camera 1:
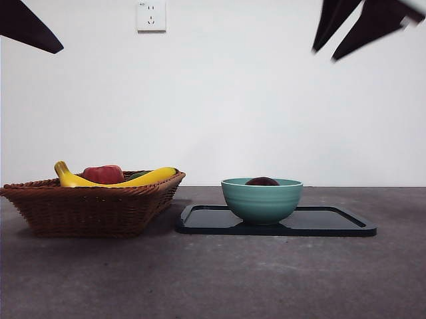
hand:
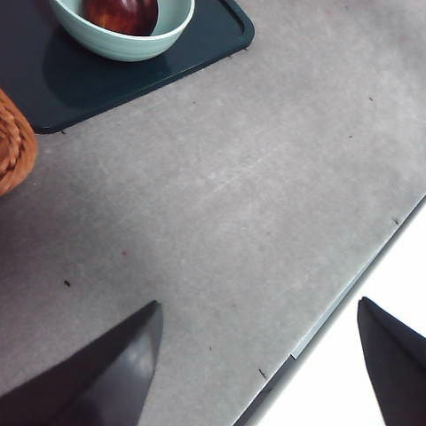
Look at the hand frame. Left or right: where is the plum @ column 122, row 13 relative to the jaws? left
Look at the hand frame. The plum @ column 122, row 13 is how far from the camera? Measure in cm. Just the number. 32.9
